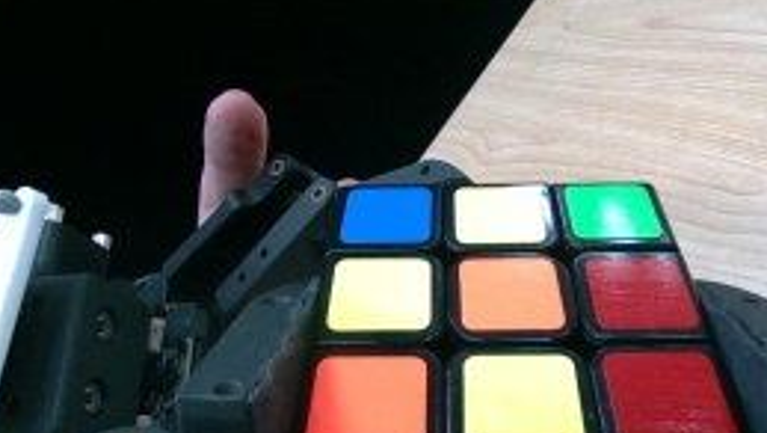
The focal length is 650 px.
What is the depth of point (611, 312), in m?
0.093
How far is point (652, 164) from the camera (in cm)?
32.1
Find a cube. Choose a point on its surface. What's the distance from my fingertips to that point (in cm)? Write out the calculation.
Where the fingertips would meet: pixel (501, 325), depth ~ 11.2 cm
Cube: pixel (507, 389), depth ~ 8.3 cm
Forward = object depth - fingertip depth = 8.3 - 11.2 = -2.9 cm
Right of the fingertips ~ -0.1 cm
Down from the fingertips ~ 0.7 cm
Total distance = sqrt(forward**2 + right**2 + down**2) = sqrt((-2.9)**2 + (-0.1)**2 + 0.7**2) = 3.0 cm
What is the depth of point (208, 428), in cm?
6.6
